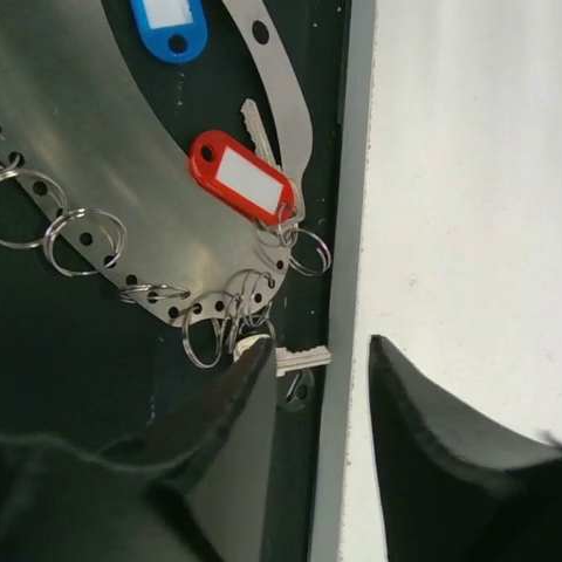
(1) When the black ledge at (x=4, y=351) is pulled away from the red tag at (x=238, y=178), which side of the black ledge at (x=4, y=351) goes first, right or left?
Solution: Left
(2) If the gripper moved sideways into the blue tag at (x=168, y=24), which side of the gripper, right or left, would lead into the contact, as the camera sees it?
Solution: Left
(3) Ignoring the half of the frame that the black ledge at (x=4, y=351) is in, which half remains to look at, left or right?
Solution: Right
